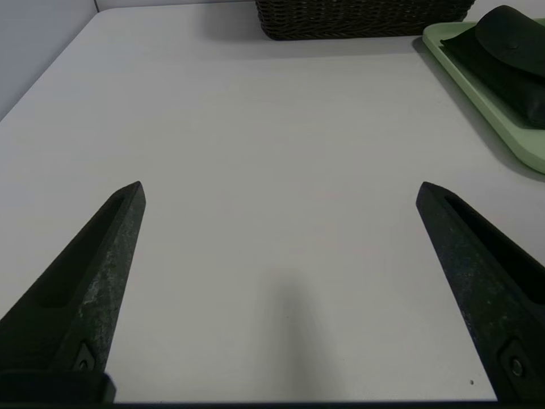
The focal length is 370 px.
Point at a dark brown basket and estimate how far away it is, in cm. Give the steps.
Pixel: (294, 19)
Endpoints: (259, 19), (461, 19)
Size in pixels = 461 - 259 = 202 px
True size ≈ 23.0 cm
Distance from the camera = focal length * true size / size in pixels = 370 * 23.0 / 202 = 42.1 cm
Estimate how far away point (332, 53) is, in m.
0.406
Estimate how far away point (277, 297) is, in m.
0.199
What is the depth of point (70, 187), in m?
0.272
